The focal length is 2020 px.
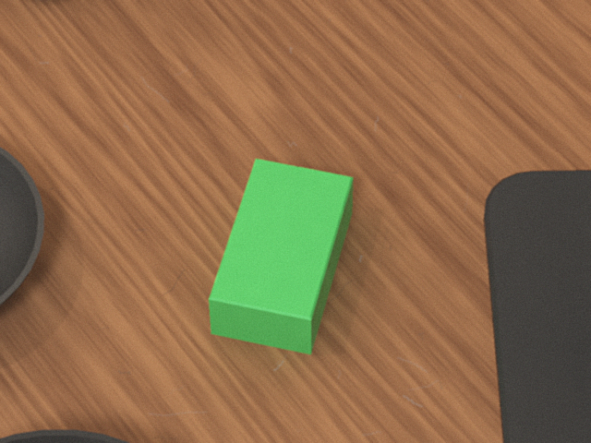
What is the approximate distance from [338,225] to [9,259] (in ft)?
0.519

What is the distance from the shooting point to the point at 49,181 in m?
1.009

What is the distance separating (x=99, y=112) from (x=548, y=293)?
0.825ft

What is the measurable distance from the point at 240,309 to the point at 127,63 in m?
0.187

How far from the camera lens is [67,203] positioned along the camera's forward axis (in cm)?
100.1

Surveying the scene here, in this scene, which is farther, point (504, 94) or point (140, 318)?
point (504, 94)

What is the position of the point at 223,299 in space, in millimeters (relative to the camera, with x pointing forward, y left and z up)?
(928, 33, -36)

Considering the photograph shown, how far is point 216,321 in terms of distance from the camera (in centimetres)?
94.3

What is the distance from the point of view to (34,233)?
95.1 cm

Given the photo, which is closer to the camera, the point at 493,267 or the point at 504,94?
the point at 493,267

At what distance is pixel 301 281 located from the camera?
93.4cm

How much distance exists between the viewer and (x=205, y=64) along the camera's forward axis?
1.055 meters

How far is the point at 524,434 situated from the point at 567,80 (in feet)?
0.727

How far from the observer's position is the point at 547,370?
0.929 m

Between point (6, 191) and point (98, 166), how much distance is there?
0.185 feet

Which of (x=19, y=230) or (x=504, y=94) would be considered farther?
(x=504, y=94)

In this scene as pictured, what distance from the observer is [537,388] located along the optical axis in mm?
923

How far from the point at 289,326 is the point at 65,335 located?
0.109 m

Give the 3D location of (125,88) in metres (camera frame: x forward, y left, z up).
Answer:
(1.045, 0.088, 0.069)

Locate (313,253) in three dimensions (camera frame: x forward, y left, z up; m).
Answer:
(0.944, -0.008, -0.015)

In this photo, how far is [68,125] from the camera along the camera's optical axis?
40.58 inches
